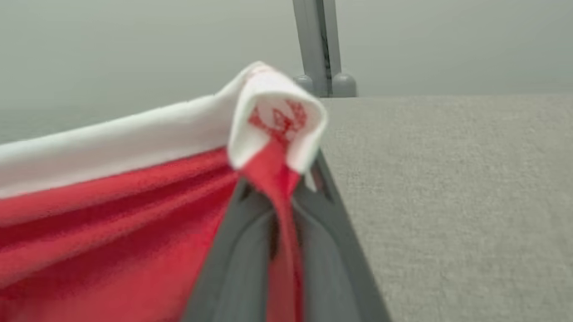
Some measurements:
> So how far away from us is the point at (224, 55) in this picture in mm? Use a full sentence.
Relative to the camera, the point at (224, 55) sits at a depth of 685 mm.
> What's the distance to the point at (95, 94) from the camera position in mm? Use a full sentence.
The distance between the camera and the point at (95, 94) comes out to 815 mm.
> between the point at (510, 279) and the point at (482, 183) which is further from camera
Use a full sentence.
Depth comparison of the point at (510, 279) and the point at (482, 183): the farther is the point at (482, 183).
